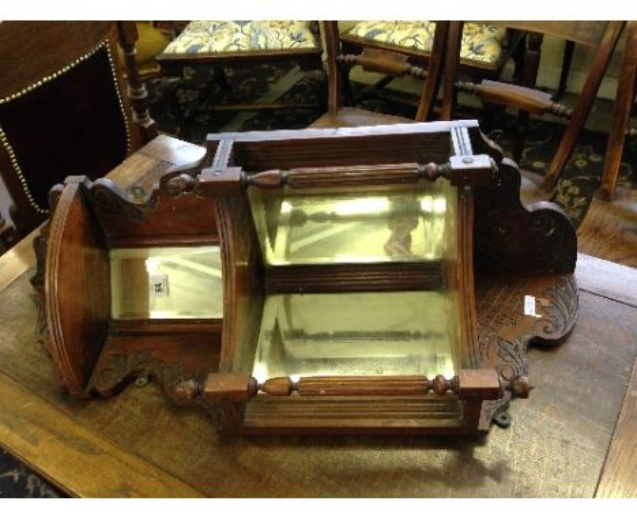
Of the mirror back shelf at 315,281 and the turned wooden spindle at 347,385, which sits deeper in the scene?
the mirror back shelf

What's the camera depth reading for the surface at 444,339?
around 116 centimetres

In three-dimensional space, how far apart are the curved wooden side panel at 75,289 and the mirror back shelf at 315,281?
around 31 centimetres

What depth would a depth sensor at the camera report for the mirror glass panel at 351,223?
around 123 centimetres

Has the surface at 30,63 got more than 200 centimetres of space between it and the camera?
no

